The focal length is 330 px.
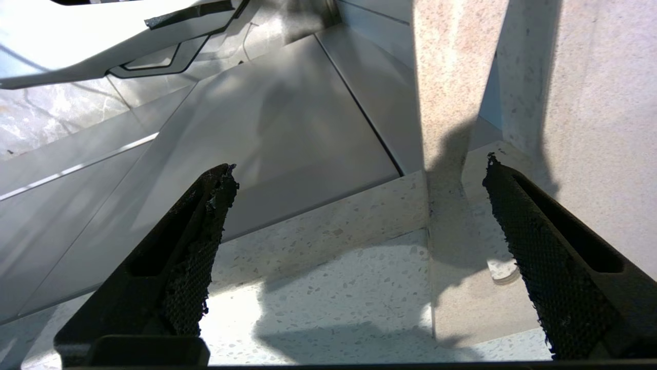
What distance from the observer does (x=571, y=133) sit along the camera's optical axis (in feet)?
0.401

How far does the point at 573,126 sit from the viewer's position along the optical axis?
121 millimetres

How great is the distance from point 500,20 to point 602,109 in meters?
0.055

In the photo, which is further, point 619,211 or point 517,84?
point 619,211

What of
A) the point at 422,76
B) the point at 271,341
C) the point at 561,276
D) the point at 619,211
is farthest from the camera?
the point at 271,341

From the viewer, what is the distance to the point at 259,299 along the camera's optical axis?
16.0 cm

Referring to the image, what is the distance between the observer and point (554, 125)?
12.0cm

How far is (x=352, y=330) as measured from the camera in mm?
182

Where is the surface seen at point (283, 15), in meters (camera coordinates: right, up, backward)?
(-0.104, 0.391, -0.752)

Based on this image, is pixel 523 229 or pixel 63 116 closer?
pixel 523 229

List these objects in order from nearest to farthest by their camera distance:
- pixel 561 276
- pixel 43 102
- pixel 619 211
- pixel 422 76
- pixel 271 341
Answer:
pixel 561 276, pixel 422 76, pixel 619 211, pixel 271 341, pixel 43 102

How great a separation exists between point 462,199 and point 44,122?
44.37 inches

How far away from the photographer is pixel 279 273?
0.514 feet

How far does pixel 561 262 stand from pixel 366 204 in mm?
98

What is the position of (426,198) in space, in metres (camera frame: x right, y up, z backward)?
(0.041, -0.005, -0.137)

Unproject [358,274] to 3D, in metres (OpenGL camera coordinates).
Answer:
(0.014, -0.042, -0.159)

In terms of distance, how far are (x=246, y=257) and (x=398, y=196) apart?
84 mm

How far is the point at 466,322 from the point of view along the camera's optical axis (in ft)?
0.597

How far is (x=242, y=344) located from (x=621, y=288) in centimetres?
16.6

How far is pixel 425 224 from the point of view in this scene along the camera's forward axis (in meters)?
0.147

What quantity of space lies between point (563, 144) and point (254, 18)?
75.0 cm

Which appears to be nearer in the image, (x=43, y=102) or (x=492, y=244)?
(x=492, y=244)

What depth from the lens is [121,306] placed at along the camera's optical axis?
6.5cm
